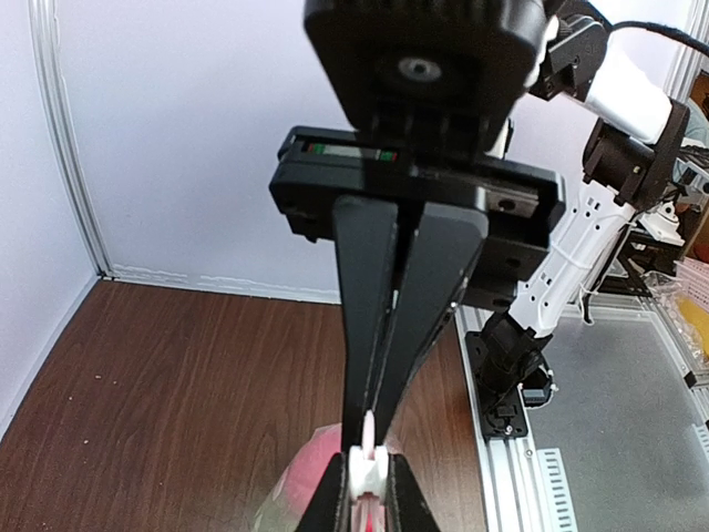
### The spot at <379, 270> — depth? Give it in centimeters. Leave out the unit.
10.8

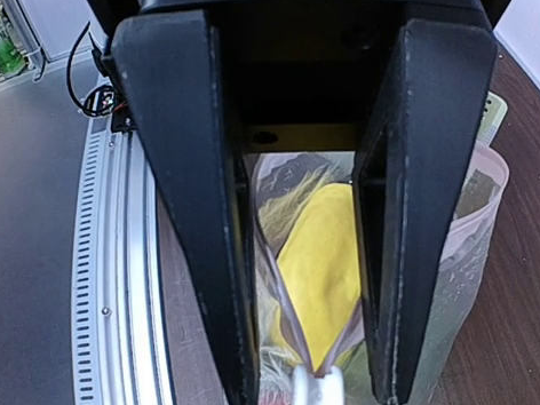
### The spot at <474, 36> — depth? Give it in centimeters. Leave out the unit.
6.0

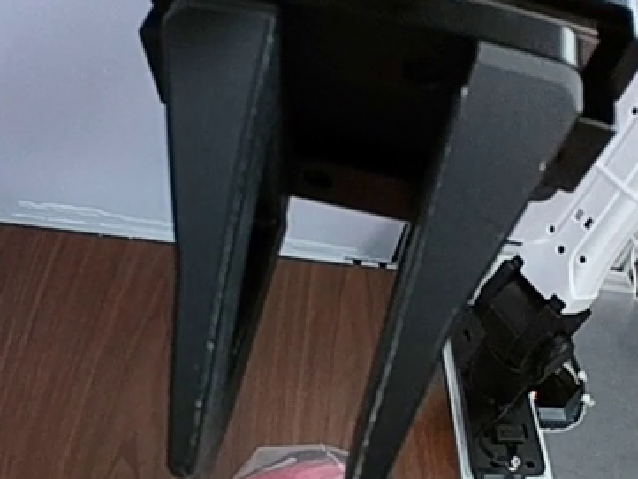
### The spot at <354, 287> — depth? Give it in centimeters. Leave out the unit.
62.0

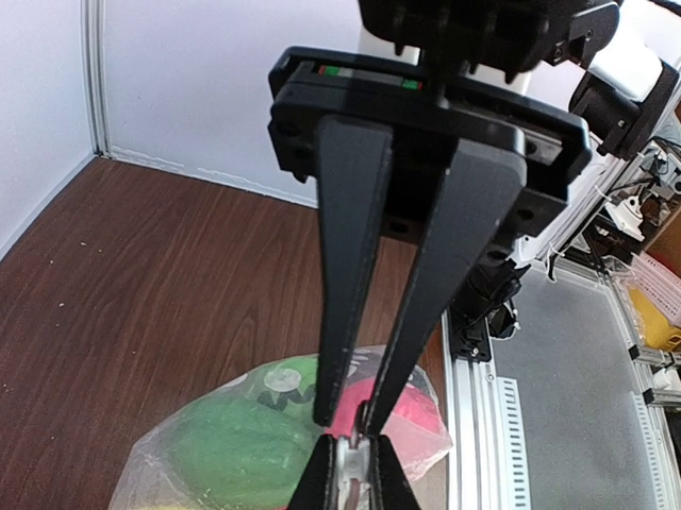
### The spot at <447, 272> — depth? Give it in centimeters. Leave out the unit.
8.3

